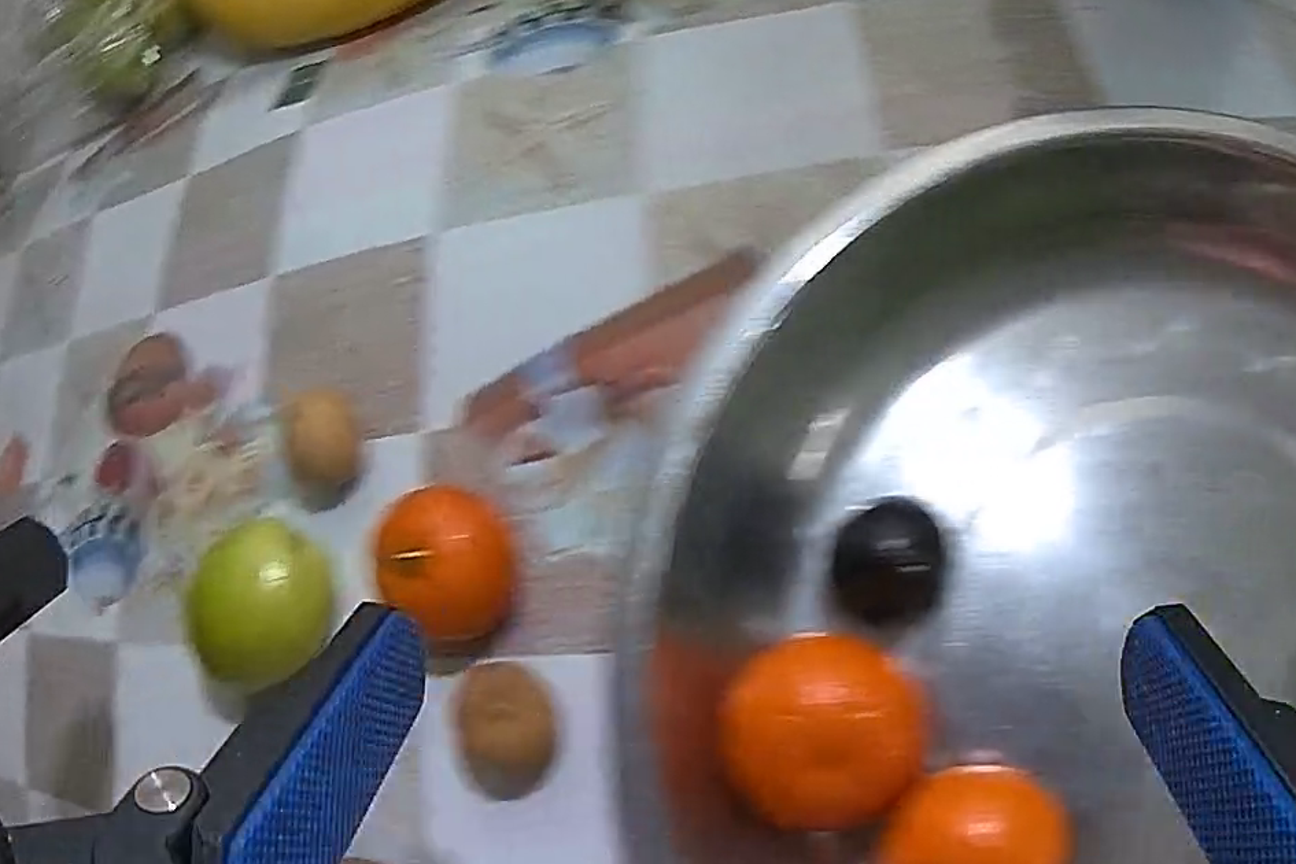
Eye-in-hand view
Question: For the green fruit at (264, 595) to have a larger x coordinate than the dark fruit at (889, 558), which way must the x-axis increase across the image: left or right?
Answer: Left.

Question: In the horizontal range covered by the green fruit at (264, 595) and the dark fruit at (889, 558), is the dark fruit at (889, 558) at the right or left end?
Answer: Right.

